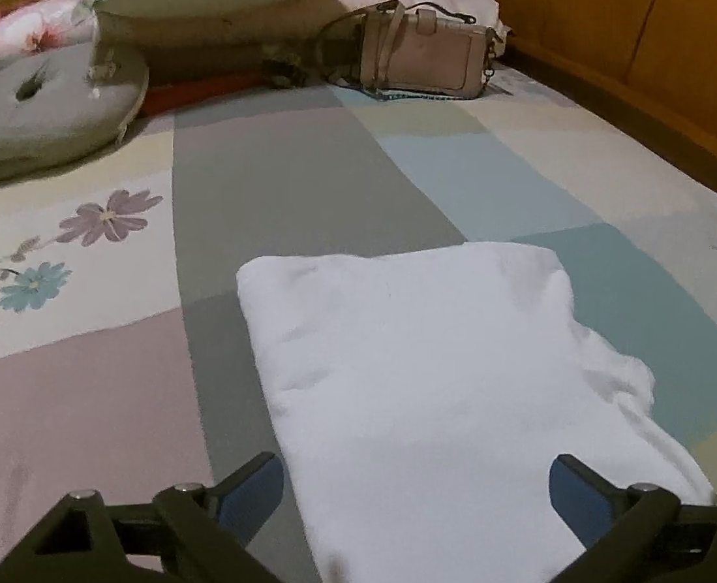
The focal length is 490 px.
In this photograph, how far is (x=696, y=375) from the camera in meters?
0.30

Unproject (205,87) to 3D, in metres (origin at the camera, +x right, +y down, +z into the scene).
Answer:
(-0.245, -0.322, 0.699)

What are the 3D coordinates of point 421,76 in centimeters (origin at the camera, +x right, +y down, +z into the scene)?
(9.2, -34.9, 73.1)

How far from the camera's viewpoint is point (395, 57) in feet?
2.35

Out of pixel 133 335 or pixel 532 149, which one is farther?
pixel 532 149

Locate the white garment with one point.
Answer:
(436,375)

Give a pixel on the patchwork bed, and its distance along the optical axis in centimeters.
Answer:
(95, 375), 27.4 centimeters

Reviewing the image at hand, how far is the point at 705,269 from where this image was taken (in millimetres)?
406

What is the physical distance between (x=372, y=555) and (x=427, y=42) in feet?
2.41

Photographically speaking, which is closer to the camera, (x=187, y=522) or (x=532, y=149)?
(x=187, y=522)

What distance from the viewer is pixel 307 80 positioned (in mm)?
754

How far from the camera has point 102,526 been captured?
7.3 centimetres

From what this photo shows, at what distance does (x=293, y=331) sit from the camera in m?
0.28

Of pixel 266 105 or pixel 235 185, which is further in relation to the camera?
pixel 266 105

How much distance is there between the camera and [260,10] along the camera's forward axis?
70.8 centimetres

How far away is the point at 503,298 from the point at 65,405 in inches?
11.21

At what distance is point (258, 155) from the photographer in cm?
52.4

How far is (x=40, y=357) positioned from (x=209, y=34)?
63.2 centimetres

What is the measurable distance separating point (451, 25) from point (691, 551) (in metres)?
0.79
